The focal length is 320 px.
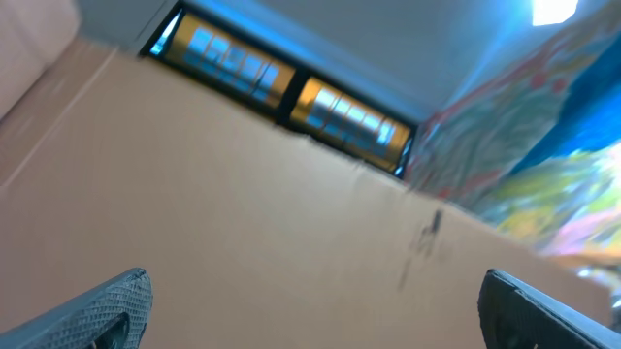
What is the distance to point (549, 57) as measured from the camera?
67.18 inches

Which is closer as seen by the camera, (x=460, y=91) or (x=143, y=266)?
(x=143, y=266)

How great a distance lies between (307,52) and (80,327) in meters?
2.523

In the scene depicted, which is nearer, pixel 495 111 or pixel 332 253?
pixel 332 253

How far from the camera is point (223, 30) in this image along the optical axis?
8.543 ft

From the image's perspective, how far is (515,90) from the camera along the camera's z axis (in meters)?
1.863

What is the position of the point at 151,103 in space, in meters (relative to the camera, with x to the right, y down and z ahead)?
(-0.368, -0.166, 0.721)

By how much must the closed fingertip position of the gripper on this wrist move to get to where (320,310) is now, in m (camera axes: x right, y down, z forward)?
(0.020, 0.262, 0.591)

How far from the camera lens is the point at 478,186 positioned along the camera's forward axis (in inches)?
69.97

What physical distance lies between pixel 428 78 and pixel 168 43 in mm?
2001

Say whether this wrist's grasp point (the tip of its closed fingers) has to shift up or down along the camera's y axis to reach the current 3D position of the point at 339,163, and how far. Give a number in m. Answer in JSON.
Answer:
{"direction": "up", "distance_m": 0.064}

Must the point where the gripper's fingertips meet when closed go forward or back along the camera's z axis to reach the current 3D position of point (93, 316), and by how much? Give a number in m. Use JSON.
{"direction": "back", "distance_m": 0.025}

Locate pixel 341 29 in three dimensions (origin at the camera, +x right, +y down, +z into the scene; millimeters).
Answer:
(196, -976, 2102)

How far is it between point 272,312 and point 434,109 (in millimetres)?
2201

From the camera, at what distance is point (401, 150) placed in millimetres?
2805

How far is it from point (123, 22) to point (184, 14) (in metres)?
0.462

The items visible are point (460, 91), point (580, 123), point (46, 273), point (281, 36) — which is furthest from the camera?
point (281, 36)

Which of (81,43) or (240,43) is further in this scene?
(240,43)

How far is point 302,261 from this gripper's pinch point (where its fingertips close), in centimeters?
62.9

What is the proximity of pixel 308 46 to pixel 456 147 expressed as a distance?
51.28 inches

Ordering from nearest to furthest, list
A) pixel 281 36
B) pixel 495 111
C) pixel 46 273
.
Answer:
1. pixel 46 273
2. pixel 495 111
3. pixel 281 36

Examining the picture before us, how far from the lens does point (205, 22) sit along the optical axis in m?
2.577

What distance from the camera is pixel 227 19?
2.404 metres

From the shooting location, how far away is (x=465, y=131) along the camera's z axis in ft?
7.201

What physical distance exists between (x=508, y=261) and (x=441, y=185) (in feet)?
4.435

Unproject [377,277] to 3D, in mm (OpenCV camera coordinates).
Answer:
(155, 240, 736)

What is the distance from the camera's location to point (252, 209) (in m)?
0.708
